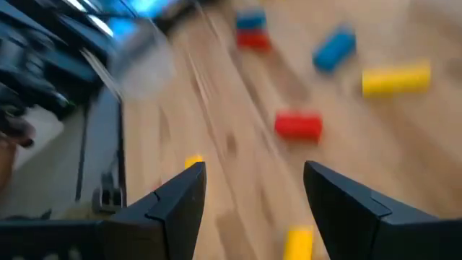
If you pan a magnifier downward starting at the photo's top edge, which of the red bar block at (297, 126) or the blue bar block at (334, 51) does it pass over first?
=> The blue bar block
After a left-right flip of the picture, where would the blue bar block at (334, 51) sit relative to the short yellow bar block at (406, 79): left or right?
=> Right
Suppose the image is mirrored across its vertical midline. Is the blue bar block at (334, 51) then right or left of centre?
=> Left
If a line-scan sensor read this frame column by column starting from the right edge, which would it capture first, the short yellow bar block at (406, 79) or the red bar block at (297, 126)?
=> The short yellow bar block
